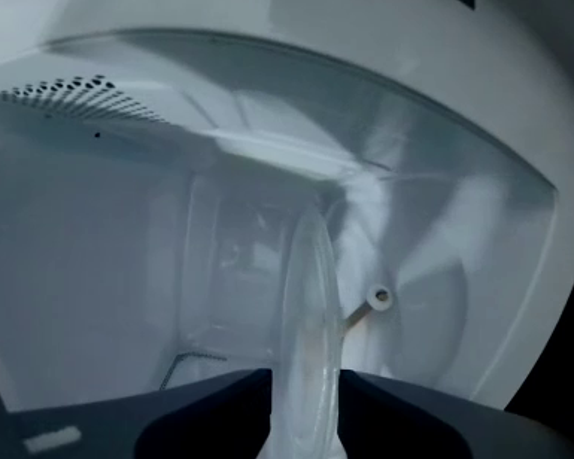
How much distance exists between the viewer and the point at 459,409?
1.65 inches

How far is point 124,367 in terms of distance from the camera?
18.8cm

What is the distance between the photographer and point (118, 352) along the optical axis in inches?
7.17

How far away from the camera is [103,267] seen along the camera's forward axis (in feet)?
0.56

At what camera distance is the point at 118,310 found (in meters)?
0.19

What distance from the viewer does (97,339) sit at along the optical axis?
0.511ft

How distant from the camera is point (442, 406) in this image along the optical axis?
4.5cm

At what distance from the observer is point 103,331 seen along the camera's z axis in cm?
16.5

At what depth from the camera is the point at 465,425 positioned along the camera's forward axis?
0.111 feet
